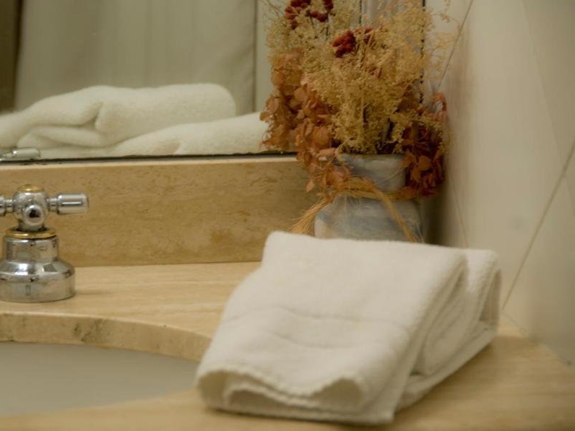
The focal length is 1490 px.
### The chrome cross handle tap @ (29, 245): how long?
~8.4 cm.

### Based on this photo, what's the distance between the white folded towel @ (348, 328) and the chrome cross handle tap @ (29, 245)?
~29.9 cm.

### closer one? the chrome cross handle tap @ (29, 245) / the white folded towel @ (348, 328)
The white folded towel.

